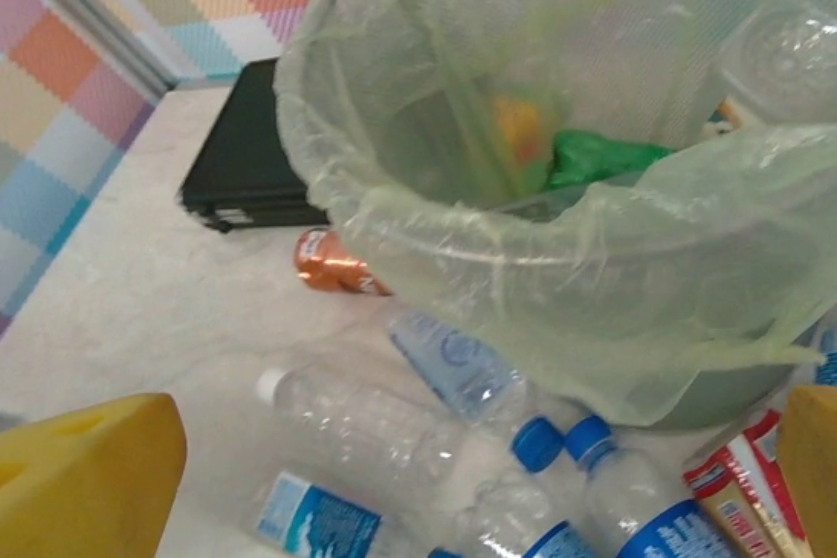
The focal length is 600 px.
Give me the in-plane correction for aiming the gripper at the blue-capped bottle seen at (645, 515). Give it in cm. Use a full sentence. Lining up the fingers on the blue-capped bottle seen at (645, 515) means moving them 9.2 centimetres right and 22.1 centimetres down.
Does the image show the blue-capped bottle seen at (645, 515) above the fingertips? No.
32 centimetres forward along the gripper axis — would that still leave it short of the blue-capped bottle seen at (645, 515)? no
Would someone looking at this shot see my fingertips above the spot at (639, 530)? Yes.
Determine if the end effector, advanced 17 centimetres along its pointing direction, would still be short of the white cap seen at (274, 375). yes
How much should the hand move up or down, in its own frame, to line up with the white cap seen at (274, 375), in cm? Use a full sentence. For the arm to point straight at the white cap seen at (274, 375), its up/down shift in the gripper frame is 25.7 centimetres down.
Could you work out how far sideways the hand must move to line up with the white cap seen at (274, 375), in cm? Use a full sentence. The arm's lateral step to align the jaws with the white cap seen at (274, 375) is 15.5 centimetres left.
